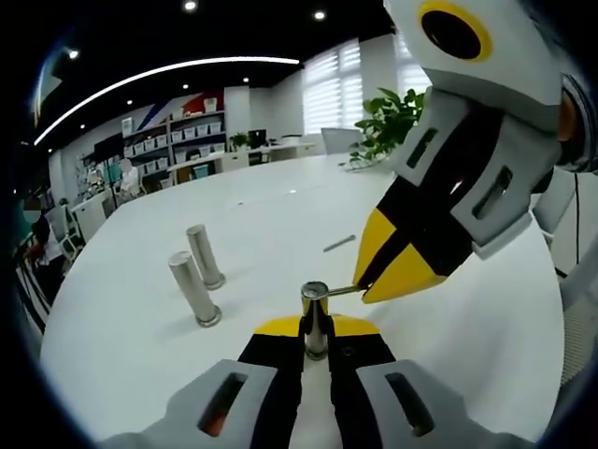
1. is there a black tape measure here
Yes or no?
no
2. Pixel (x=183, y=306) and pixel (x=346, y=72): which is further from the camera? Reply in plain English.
Pixel (x=346, y=72).
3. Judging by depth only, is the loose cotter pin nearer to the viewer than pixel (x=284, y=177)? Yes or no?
yes
